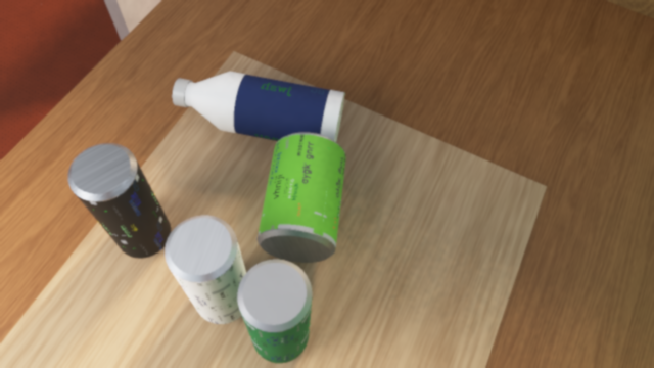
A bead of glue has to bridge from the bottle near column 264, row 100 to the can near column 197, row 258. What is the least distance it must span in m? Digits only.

0.14

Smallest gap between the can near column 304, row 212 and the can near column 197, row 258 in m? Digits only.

0.03

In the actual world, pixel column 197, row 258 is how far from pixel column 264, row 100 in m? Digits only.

0.21

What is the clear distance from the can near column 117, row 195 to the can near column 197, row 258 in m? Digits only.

0.05

